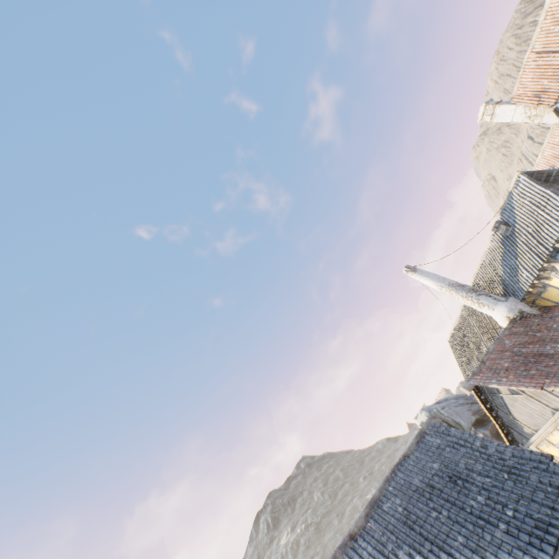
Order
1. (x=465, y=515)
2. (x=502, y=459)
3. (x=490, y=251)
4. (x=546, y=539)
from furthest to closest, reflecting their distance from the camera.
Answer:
(x=490, y=251)
(x=502, y=459)
(x=465, y=515)
(x=546, y=539)

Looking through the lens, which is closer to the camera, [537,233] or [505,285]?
[537,233]

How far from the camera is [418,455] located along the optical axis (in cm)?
917

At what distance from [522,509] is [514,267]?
507 inches

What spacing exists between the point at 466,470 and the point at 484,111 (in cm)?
2664

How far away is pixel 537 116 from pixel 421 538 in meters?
27.7

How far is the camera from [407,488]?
27.1 ft

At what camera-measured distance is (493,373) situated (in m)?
11.9

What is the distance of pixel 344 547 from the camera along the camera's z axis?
7648 mm

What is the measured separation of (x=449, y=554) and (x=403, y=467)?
8.19ft

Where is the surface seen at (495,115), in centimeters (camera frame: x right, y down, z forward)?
(1729, -1310, 2236)

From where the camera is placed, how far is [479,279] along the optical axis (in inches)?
741

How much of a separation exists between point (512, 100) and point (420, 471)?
27016mm

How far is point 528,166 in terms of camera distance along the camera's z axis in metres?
77.9

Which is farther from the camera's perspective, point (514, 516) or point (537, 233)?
point (537, 233)

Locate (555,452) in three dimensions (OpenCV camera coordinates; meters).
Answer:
(10.79, 6.79, 10.95)

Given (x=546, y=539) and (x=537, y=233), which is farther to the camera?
(x=537, y=233)

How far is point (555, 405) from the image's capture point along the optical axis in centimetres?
1020

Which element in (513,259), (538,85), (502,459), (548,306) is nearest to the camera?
(502,459)

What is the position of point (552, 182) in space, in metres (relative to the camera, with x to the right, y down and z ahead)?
(15.01, -5.31, 15.37)

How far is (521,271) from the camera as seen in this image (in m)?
14.8

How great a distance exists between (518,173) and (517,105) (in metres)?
10.6

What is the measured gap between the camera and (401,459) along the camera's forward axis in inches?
363
